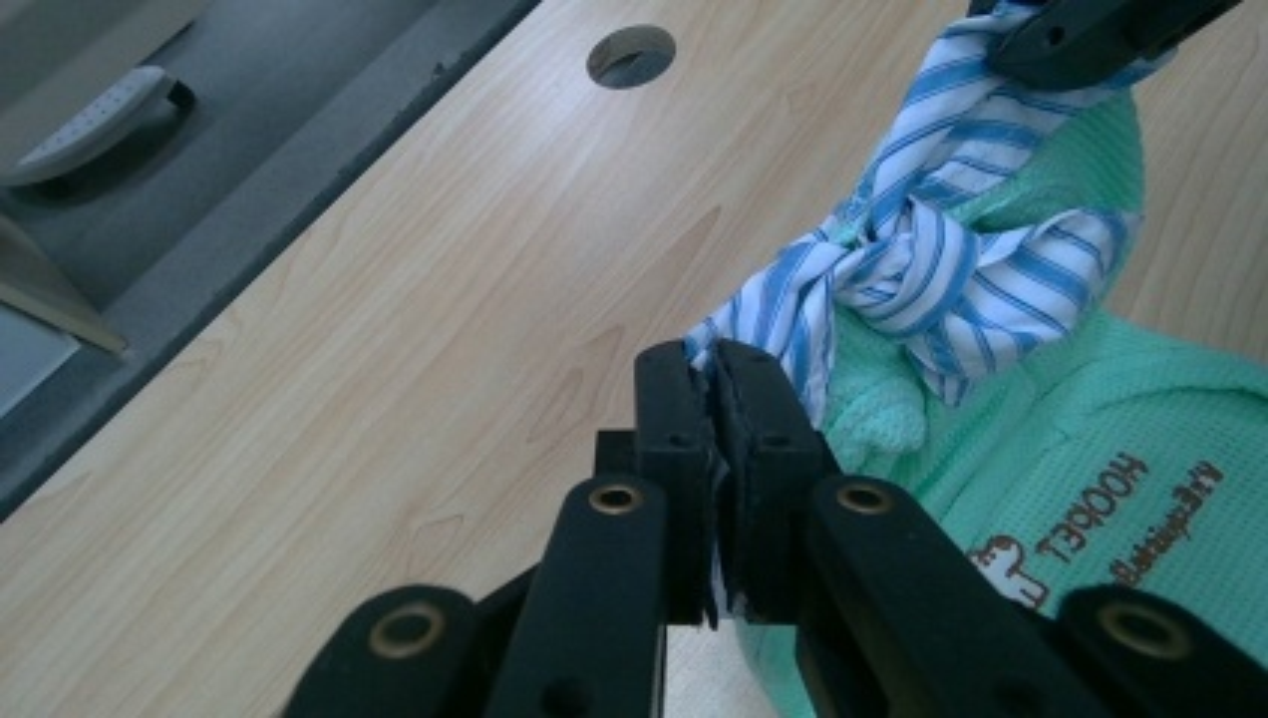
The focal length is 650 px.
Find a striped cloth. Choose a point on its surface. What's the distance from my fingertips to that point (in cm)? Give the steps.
Where the fingertips would meet: at (689, 402), depth ≈ 11.4 cm
Striped cloth: at (976, 294), depth ≈ 11.3 cm
Forward = object depth - fingertip depth = 11.3 - 11.4 = -0.1 cm
Right of the fingertips ≈ 5.0 cm
Down from the fingertips ≈ -1.9 cm
Total distance = sqrt(forward^2 + right^2 + down^2) = sqrt((-0.1)^2 + 5.0^2 + (-1.9)^2) = 5.3 cm
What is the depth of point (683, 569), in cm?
7.8
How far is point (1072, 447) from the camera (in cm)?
21.1
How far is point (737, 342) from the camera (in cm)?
9.7
